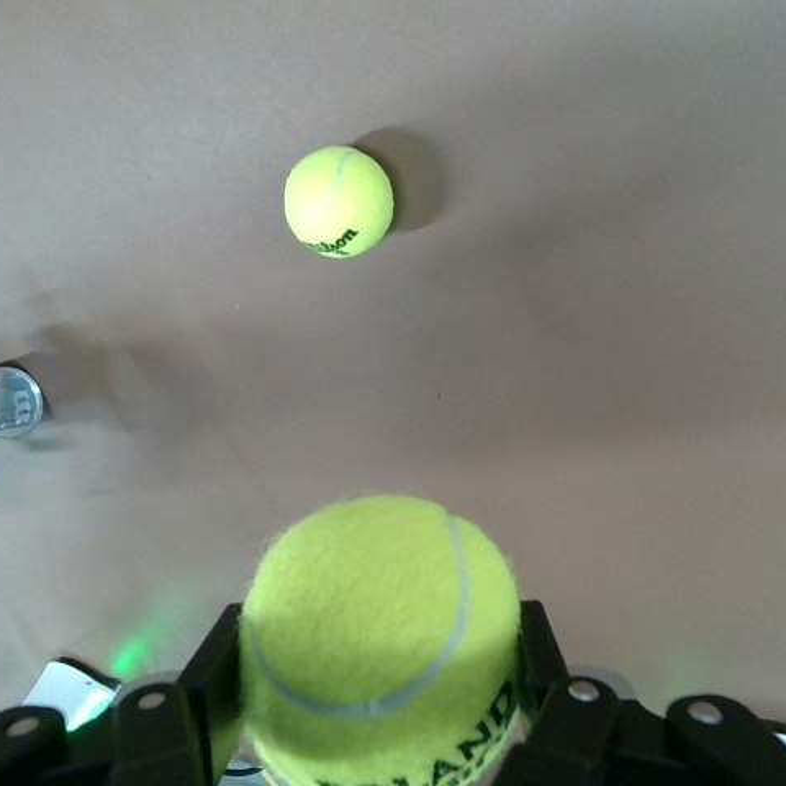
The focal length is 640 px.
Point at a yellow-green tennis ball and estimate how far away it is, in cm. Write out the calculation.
Position in the image: (380, 621)
Endpoints: (241, 641), (516, 641)
Size in the image = 516 - 241 = 275 px
True size ≈ 5.7 cm
Depth = focal length · true size / size in the image = 640 · 5.7 / 275 = 13.3 cm
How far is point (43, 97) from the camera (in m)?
0.47
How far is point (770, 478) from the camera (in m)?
0.44
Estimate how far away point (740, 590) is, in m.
0.50
